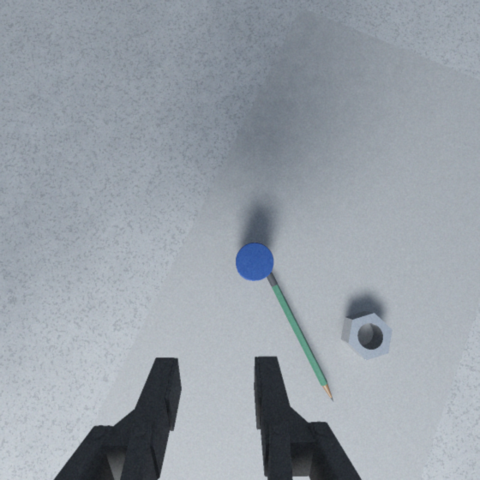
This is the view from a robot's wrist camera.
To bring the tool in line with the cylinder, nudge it right.
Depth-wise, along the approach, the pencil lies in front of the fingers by 11.5 cm.
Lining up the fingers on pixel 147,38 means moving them 9.4 cm left and 19.6 cm up.
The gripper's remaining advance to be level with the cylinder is 12.0 cm.
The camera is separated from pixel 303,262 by 30.0 cm.
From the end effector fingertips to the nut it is 20.2 cm.
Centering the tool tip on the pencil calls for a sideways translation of 7.2 cm right.
